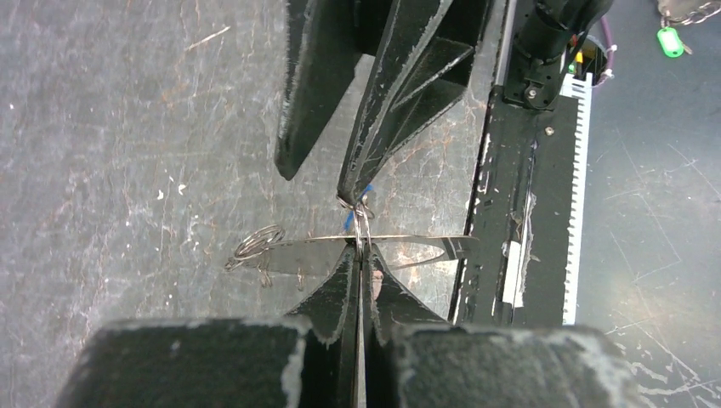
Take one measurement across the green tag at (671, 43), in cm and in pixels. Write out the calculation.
Physical span: about 4.6 cm
Endpoints: (664, 28), (677, 56)
Span in the image = sqrt((677 - 664)^2 + (56 - 28)^2) = 31 px
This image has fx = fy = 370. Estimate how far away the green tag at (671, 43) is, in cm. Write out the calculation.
Distance = focal length * physical span / span in the image = 370 * 4.6 / 31 = 54.9 cm
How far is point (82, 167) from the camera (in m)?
0.430
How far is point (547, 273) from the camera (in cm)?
40.6
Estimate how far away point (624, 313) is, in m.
0.395
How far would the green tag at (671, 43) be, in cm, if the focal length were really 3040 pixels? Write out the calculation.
Distance = focal length * physical span / span in the image = 3040 * 4.6 / 31 = 451.1 cm
